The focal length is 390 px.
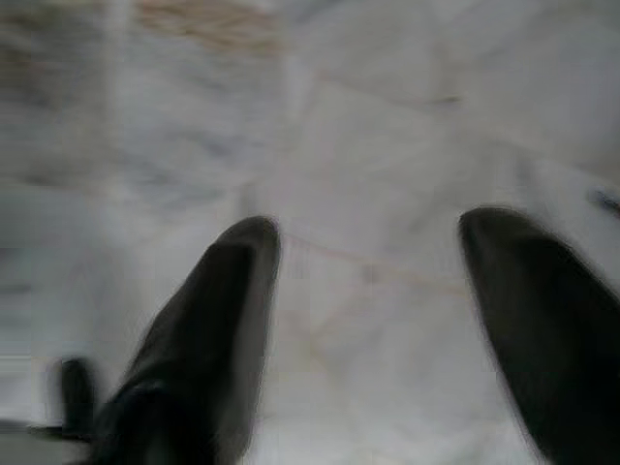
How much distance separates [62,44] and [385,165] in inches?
29.37

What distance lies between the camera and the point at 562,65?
34.54 inches

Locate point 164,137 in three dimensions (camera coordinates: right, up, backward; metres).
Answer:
(-0.311, 0.191, -0.834)

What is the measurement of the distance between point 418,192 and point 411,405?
0.425 meters

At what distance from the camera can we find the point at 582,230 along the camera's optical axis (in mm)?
854

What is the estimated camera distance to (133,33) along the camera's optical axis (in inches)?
33.55

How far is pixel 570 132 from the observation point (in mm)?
867

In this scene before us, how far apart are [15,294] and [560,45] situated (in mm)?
1296

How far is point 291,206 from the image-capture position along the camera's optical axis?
815 mm

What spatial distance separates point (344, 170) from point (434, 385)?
46.6 centimetres

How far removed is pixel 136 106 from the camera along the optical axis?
2.764 ft

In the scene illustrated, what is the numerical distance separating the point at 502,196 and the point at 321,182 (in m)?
0.389

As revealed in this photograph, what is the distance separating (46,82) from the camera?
851mm

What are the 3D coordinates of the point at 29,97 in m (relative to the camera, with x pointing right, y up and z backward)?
(-0.609, 0.282, -0.850)

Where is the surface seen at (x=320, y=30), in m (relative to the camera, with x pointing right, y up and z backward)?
(0.018, 0.425, -0.850)

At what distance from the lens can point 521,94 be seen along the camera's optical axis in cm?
86.4

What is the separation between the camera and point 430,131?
84.6 centimetres

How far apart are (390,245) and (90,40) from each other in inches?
30.84
